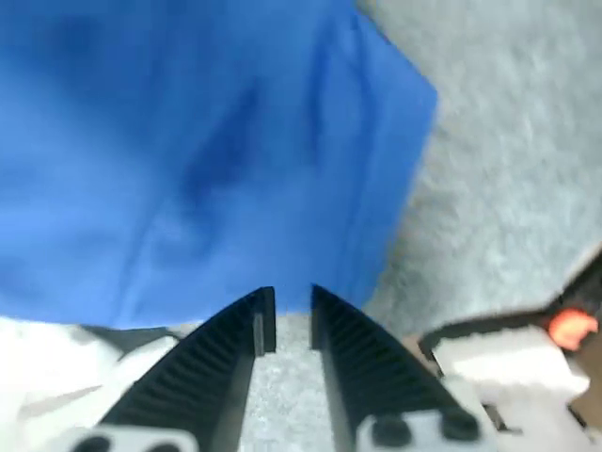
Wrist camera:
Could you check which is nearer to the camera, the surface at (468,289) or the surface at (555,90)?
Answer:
The surface at (555,90)
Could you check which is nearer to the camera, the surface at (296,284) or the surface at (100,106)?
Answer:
The surface at (100,106)
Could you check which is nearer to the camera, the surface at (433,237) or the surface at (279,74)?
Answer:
The surface at (279,74)
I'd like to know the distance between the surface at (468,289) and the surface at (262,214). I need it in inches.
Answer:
Approx. 4 inches
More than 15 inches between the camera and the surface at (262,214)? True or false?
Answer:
False
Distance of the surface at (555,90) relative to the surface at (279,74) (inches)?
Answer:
Approx. 4 inches
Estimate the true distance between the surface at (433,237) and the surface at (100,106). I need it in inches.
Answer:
Approx. 5 inches
